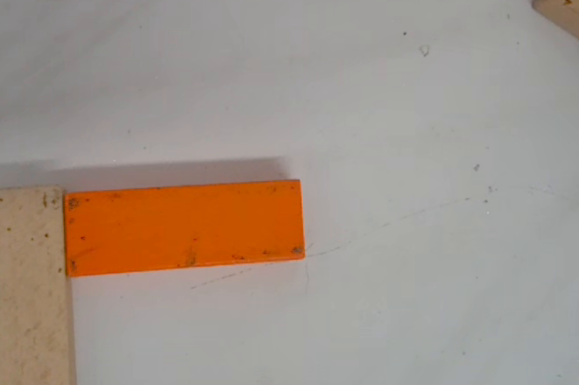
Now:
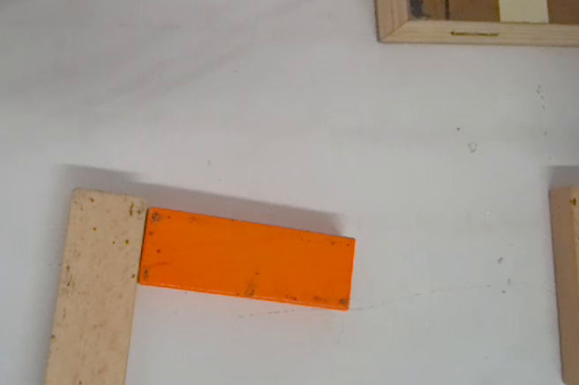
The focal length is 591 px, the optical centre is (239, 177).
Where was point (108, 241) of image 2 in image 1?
[25, 238]
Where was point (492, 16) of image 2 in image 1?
out of view
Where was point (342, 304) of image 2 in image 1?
[298, 253]
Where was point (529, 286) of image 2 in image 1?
[515, 189]
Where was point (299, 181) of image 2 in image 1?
[232, 130]
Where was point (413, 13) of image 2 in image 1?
out of view
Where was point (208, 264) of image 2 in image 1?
[140, 240]
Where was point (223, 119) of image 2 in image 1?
[136, 81]
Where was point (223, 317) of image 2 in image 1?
[174, 291]
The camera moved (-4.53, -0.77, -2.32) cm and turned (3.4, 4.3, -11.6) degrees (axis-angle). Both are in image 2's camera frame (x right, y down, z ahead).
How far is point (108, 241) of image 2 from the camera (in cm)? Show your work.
Match in image 1: (25, 238)
Lens distortion: small
With the camera's turn undone = (25, 238) rotated by (-3.4, -4.3, 11.6) degrees = (-40, 225)
Disparity in x = -40 - 108 = -148 px
Pixels from centre = -40 - 239 = -279 px
Depth = (focal length · move right - pixels from centre · move ahead) / disparity = (591 · (-4.53) - (-279) · (-2.32)) / (-148) = (-2677.23 - 647.28) / (-148) = -3324.51 / (-148) = 22.5 cm
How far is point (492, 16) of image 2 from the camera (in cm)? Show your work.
Match in image 1: out of view, so can't triangulate
Depth ≈ 26.2 cm
